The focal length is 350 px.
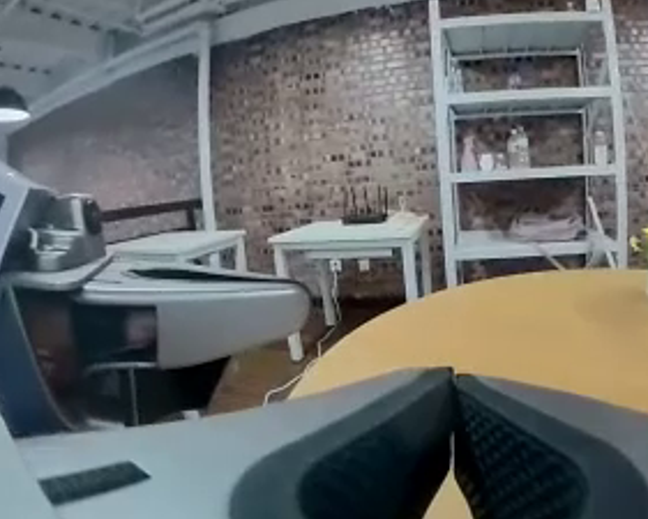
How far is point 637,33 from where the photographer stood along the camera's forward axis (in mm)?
1491

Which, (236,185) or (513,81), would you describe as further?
(236,185)

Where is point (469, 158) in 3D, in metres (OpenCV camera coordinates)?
(0.797, -0.571, 1.794)

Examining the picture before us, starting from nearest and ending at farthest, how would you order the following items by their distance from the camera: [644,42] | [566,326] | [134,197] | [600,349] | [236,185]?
[600,349] → [566,326] → [644,42] → [236,185] → [134,197]

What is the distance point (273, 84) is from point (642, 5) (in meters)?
3.15

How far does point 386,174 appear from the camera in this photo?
2.68m

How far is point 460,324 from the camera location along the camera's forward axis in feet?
2.24

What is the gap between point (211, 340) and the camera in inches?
6.84

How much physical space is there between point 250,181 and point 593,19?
117.51 inches

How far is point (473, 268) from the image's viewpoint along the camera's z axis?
2.54 metres

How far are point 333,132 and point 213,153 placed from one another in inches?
50.95

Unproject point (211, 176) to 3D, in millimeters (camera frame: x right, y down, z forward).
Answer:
(-1064, -734, 3314)

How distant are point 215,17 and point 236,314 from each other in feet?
12.79

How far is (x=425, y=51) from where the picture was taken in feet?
7.54

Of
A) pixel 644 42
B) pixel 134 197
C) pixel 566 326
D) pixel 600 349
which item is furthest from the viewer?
pixel 134 197

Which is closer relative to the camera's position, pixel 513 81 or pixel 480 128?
pixel 513 81

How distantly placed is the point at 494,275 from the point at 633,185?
50.71 inches

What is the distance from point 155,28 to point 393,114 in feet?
8.67

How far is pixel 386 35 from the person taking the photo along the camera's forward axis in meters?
2.41

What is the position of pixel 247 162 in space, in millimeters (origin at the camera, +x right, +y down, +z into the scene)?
(-719, -861, 3257)

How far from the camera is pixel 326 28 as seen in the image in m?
2.63

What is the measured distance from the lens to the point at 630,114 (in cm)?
168.8
